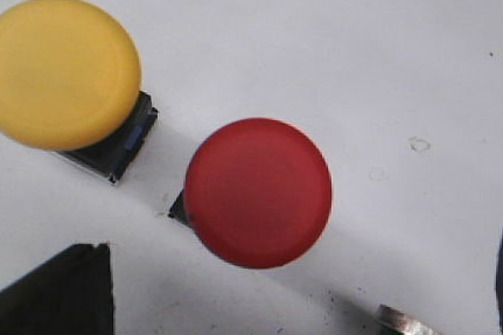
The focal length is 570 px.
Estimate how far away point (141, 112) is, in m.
0.18
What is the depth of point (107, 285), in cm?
10.1
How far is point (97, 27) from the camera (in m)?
0.14
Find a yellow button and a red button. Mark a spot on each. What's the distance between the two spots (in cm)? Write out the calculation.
Yellow button: pixel (55, 67), depth ≈ 13.8 cm
Red button: pixel (258, 183), depth ≈ 14.5 cm
Offset in the image plane ≈ 5.6 cm
Depth offset = 14.5 - 13.8 = 0.7 cm
Straight-line distance = √(offset in the image plane² + depth offset²) = √(5.6² + 0.7²) = 5.6 cm
